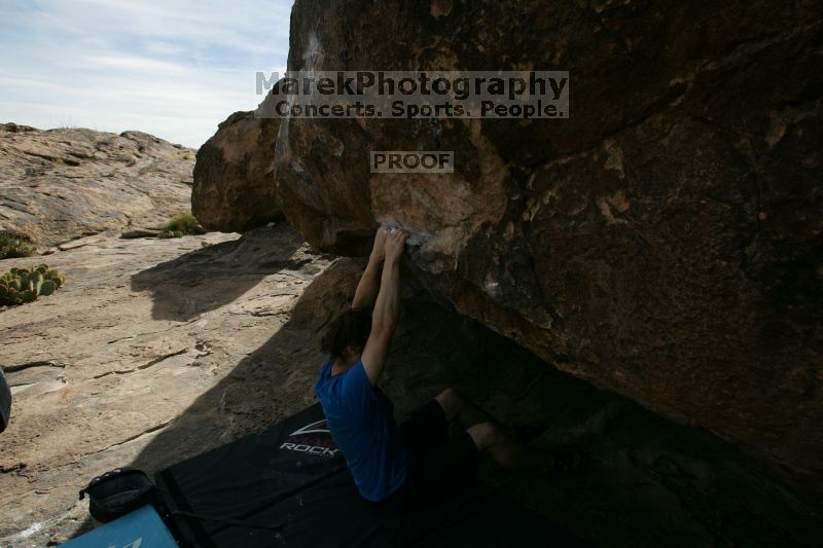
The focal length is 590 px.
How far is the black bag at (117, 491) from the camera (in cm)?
266.8
